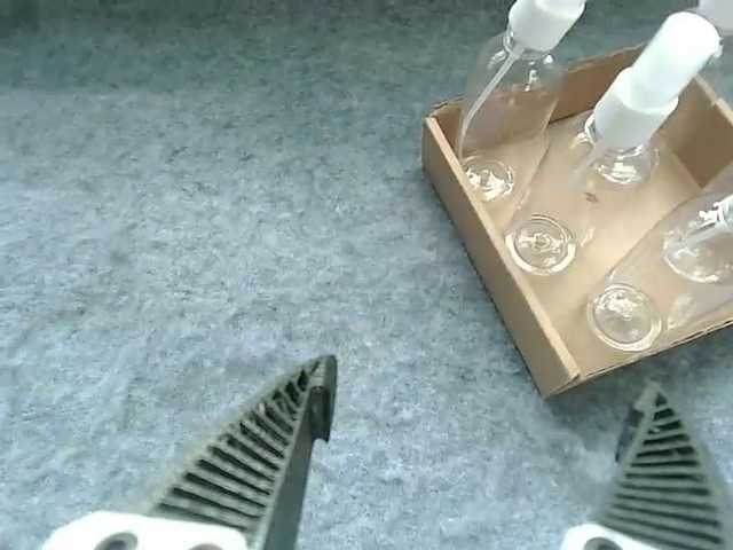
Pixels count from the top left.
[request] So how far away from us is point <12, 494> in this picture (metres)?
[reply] 0.235 m.
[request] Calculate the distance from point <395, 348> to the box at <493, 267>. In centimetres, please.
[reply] 6.5 cm.
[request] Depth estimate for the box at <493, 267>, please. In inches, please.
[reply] 10.1 in.
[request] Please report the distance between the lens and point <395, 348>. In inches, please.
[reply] 10.5 in.
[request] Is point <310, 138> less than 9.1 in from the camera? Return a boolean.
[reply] False
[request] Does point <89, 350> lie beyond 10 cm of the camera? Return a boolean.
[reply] True
